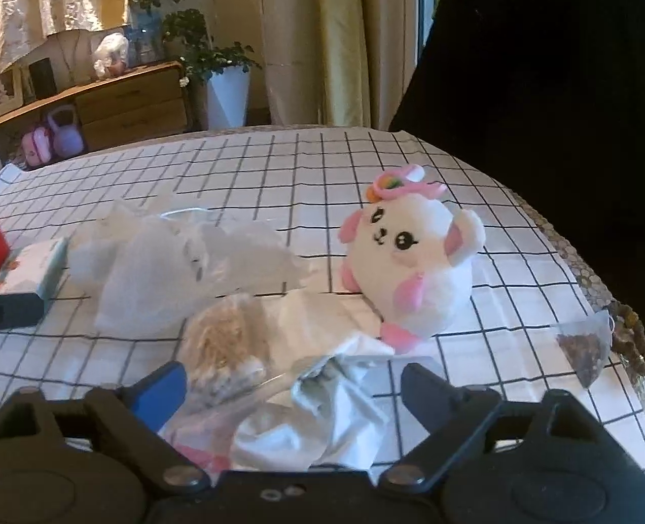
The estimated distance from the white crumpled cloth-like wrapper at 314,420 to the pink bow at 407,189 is 15.9 centimeters.
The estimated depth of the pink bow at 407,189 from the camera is 24.8 centimeters.
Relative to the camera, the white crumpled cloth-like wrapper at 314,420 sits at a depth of 20.3 centimeters.
